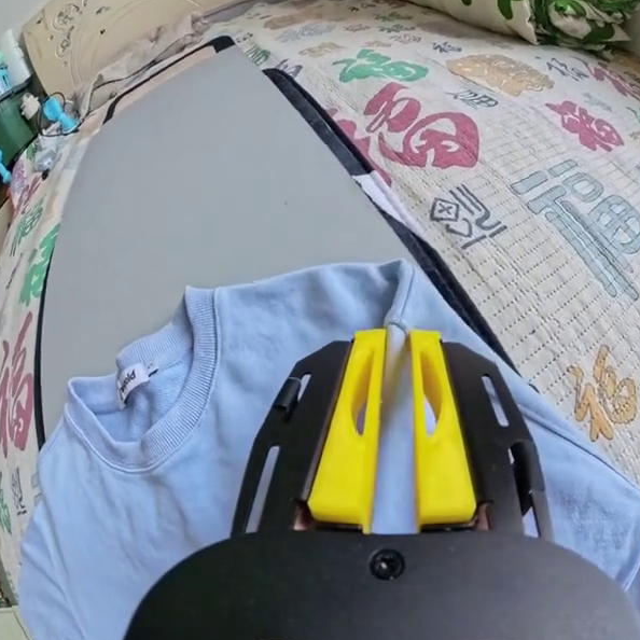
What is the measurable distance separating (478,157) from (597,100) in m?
0.518

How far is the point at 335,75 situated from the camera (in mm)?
555

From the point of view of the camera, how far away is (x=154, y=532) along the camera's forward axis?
0.257 meters

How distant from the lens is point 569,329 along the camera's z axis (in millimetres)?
255

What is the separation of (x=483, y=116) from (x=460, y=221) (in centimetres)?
28.0

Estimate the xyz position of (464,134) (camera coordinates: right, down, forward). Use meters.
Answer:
(0.220, -0.309, 0.400)

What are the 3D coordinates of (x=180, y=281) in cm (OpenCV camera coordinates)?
(-18.8, -5.0, 38.9)

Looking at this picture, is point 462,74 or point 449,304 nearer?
point 449,304

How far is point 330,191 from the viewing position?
1.245 ft

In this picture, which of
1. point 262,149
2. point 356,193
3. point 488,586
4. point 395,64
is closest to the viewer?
point 488,586

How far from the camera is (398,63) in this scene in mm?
547

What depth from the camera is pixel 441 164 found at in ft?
1.240

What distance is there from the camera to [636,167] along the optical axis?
0.312 metres

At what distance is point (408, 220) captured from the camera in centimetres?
34.2

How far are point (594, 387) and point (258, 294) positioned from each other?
379 mm

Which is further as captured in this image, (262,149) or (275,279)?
(262,149)

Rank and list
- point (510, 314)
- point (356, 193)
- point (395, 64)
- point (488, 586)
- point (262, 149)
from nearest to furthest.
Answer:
point (488, 586) → point (510, 314) → point (356, 193) → point (262, 149) → point (395, 64)

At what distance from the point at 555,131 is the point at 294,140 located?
472 mm

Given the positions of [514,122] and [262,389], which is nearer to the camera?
[262,389]

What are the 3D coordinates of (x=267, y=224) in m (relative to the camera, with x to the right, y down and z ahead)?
(-0.070, -0.121, 0.383)

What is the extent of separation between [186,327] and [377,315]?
21.4cm

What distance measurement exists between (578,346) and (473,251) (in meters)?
0.164

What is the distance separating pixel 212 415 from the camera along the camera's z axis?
11.58 inches
